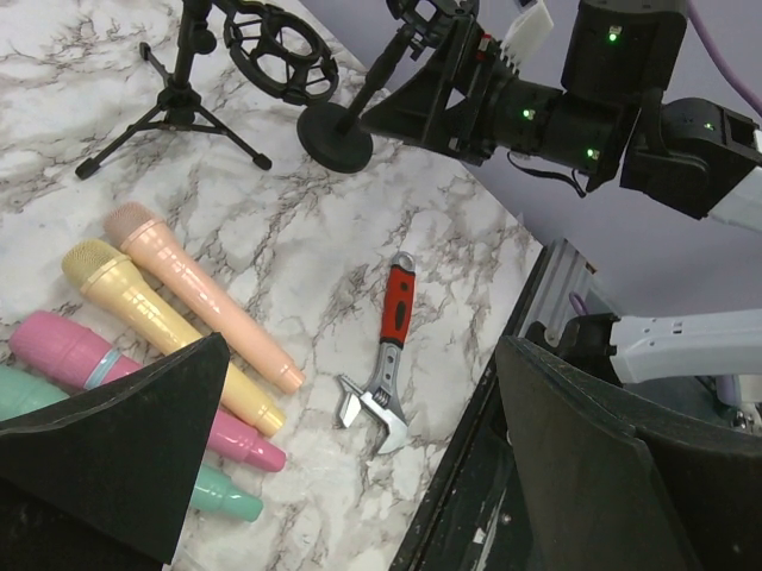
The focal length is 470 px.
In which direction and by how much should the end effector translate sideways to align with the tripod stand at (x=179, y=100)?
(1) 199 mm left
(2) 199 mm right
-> (1)
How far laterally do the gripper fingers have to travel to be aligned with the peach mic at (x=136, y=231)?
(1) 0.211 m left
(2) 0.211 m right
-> (1)
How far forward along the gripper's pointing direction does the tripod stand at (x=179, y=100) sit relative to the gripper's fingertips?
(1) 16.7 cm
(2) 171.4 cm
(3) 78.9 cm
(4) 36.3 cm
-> (4)
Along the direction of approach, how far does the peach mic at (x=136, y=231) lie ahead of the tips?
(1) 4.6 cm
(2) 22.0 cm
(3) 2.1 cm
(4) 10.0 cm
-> (2)
